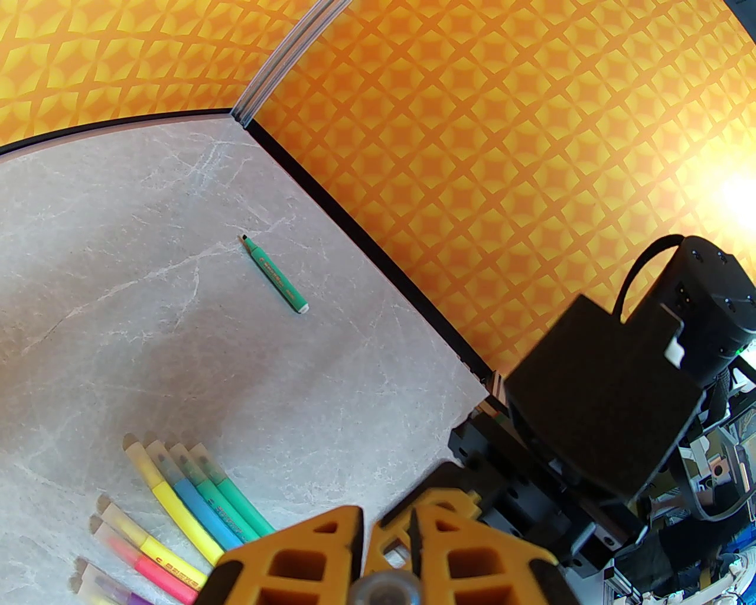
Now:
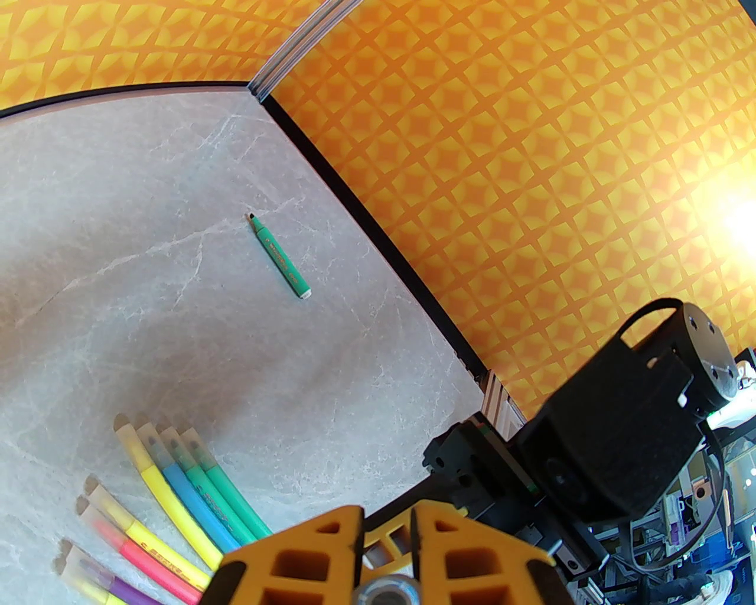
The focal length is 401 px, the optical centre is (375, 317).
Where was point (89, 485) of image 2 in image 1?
[101, 504]
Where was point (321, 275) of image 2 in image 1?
[317, 289]
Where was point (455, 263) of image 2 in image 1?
[449, 268]
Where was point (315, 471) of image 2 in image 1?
[326, 480]
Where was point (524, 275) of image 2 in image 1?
[518, 272]
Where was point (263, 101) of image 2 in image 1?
[247, 126]
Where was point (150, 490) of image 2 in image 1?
[162, 506]
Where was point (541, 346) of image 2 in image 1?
hidden
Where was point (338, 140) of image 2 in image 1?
[323, 158]
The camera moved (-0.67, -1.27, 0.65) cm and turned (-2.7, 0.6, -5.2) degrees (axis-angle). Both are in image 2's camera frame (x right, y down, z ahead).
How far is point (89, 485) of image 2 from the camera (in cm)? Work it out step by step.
In image 1: (101, 504)
Lens distortion: too large to triangulate
Estimated depth ≈ 20.0 cm
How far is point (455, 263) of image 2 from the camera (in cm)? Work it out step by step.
In image 1: (449, 268)
Lens distortion: small
Corrected for the turn = (449, 268) rotated by (2.7, -0.6, 5.2) degrees = (450, 256)
Shift in y = 256 - 263 = -7 px, too small to triangulate
Estimated depth ≈ 70.0 cm
